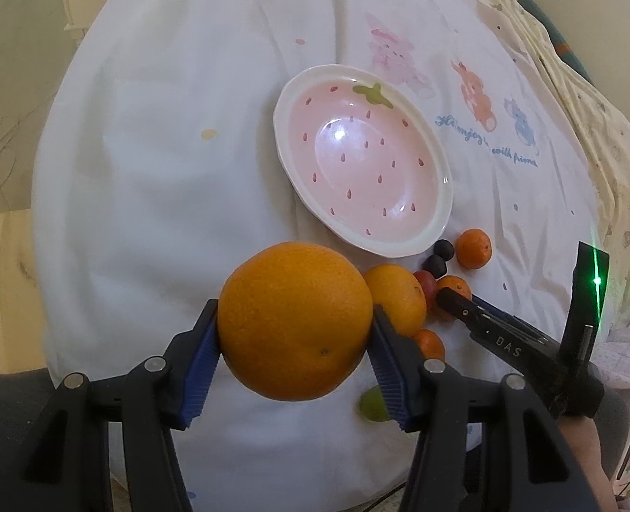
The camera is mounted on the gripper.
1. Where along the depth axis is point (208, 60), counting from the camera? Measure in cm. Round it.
19
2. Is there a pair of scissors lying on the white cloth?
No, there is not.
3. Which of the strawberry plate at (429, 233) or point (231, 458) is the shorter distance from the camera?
point (231, 458)
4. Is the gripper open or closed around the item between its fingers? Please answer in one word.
Closed
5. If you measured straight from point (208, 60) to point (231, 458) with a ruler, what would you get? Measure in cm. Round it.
31
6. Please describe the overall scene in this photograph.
A black gripper appears in the foreground with a large round orange item between its fingers, above a white cloth printed with pastel cartoon animals. A pink dish with a strawberry pattern rests on the cloth, and several small round items in orange, red, green and black lie nearby. Another black device with a green light is visible at the right.
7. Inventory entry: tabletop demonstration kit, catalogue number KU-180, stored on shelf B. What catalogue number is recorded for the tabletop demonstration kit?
The recorded catalogue number is KU-180.
